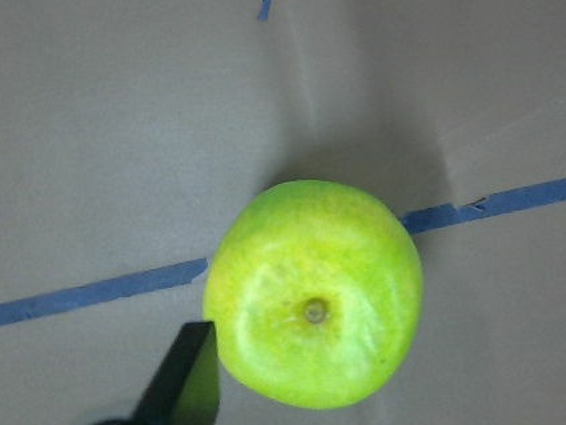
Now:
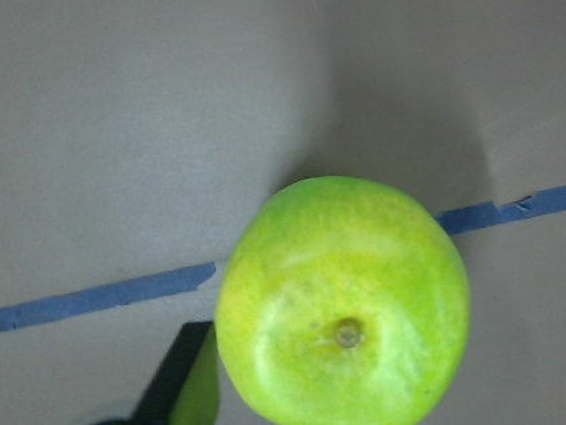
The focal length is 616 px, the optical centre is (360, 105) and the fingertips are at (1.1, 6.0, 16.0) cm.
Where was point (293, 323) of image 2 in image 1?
[268, 301]
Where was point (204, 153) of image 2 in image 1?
[197, 161]
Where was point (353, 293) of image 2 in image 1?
[318, 275]
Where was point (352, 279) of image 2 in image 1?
[317, 263]
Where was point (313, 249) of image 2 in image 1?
[285, 238]
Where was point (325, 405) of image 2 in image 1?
[296, 373]
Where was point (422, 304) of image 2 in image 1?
[377, 284]
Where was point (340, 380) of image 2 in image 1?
[308, 351]
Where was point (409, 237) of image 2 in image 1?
[367, 228]
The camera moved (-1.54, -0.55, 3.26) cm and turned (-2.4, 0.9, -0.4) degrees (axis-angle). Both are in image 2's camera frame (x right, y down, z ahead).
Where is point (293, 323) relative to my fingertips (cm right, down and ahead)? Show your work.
Same point in image 1: (268, 301)
Lens distortion: small
With the camera's turn undone = (268, 301) rotated by (2.4, -0.9, 0.4) degrees = (258, 273)
Disparity in y = 273 - 323 = -50 px
Pixels from centre = 273 - 105 = 168 px
Depth = (focal length × move down - pixels from centre × move ahead) / disparity = (616 × (-0.55) - 168 × 3.26) / (-50) = (-338.8 - 547.68) / (-50) = -886.48 / (-50) = 17.7 cm
Right of the camera = (x - centre x) × depth / focal length = (293 - 360) × 17.7 / 616 = -1.9 cm
Down from the camera = (y - centre y) × depth / focal length = (323 - 105) × 17.7 / 616 = 6.3 cm
Offset = (right, down, depth) - fingertips = (-1.9, 6.3, 17.7) - (1.1, 6.0, 16.0) = (-3.0, 0.3, 1.7) cm
Between the fingers? no
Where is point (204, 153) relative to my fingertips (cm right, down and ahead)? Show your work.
Same point in image 1: (197, 161)
Lens distortion: small
With the camera's turn undone = (197, 161) rotated by (2.4, -0.9, 0.4) degrees = (187, 134)
Disparity in y = 134 - 153 = -19 px
Pixels from centre = 134 - 105 = 29 px
Depth = (focal length × move down - pixels from centre × move ahead) / disparity = (616 × (-0.55) - 29 × 3.26) / (-19) = (-338.8 - 94.54) / (-19) = -433.34 / (-19) = 22.8 cm
Right of the camera = (x - centre x) × depth / focal length = (204 - 360) × 22.8 / 616 = -5.8 cm
Down from the camera = (y - centre y) × depth / focal length = (153 - 105) × 22.8 / 616 = 1.8 cm
Offset = (right, down, depth) - fingertips = (-5.8, 1.8, 22.8) - (1.1, 6.0, 16.0) = (-6.9, -4.2, 6.8) cm
Between the fingers? no
